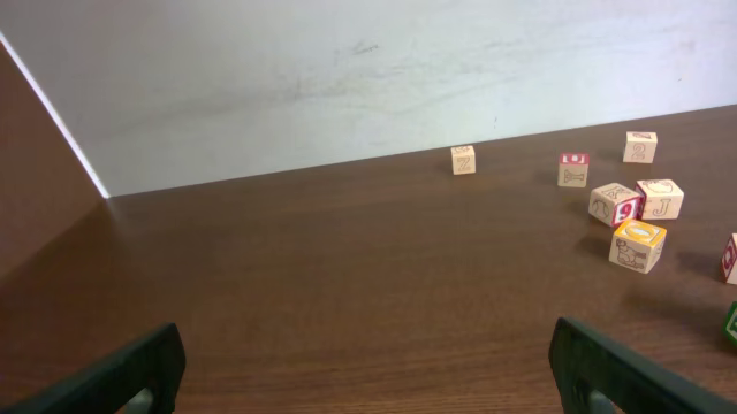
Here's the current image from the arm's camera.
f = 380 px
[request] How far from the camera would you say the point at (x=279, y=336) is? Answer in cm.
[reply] Estimated at 32.3 cm.
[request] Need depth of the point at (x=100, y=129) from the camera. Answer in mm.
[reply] Depth: 629 mm.
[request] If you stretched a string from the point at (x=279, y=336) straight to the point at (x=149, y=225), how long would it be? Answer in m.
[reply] I'd say 0.354 m.
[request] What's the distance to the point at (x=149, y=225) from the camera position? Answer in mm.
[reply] Depth: 557 mm.
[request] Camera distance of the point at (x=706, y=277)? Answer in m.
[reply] It's 0.293 m away.
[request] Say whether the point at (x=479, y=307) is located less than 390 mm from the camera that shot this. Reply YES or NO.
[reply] YES.
